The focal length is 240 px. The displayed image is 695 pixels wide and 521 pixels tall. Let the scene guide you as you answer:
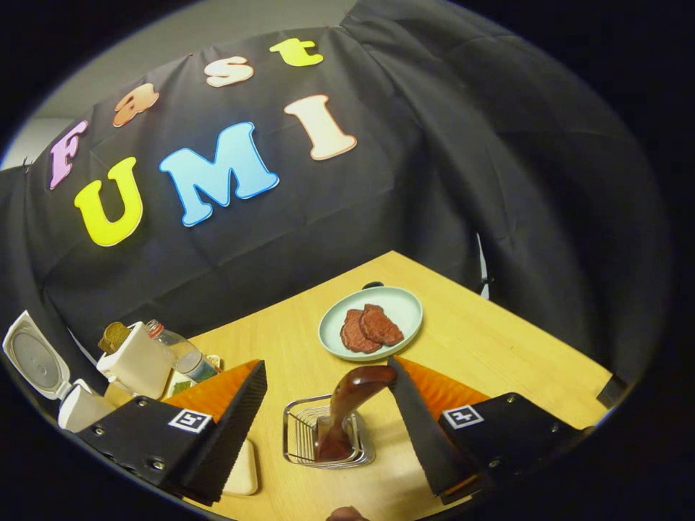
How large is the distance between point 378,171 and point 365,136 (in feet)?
0.485

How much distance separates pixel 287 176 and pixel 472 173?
1.835 feet

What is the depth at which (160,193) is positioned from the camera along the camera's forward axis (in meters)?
0.538

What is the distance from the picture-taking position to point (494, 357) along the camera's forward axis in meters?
0.253

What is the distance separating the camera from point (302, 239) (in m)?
0.696

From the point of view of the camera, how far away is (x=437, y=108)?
539 millimetres

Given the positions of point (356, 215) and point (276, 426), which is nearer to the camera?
point (276, 426)

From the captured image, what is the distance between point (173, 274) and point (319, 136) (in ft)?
2.316

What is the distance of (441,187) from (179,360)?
2.809 feet

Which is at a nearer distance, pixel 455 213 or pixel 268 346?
pixel 268 346

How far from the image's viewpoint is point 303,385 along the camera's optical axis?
33.2 centimetres

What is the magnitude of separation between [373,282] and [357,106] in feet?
2.187

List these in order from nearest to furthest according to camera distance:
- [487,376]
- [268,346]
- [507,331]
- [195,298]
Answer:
[487,376]
[507,331]
[268,346]
[195,298]

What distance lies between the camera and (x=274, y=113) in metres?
0.584

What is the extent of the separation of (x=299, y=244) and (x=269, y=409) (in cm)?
52.7

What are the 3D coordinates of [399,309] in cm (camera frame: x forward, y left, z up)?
(42.0, -10.0, -10.3)

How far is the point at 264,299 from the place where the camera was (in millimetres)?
711

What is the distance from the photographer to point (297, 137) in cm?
62.2

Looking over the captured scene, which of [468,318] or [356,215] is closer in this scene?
[468,318]

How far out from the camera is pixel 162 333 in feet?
0.835

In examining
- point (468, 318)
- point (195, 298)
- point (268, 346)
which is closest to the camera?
point (468, 318)

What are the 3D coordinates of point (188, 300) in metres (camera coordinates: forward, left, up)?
(0.644, 0.538, -0.156)

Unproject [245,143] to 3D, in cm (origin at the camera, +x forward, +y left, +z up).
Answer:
(58.5, 30.8, 41.9)
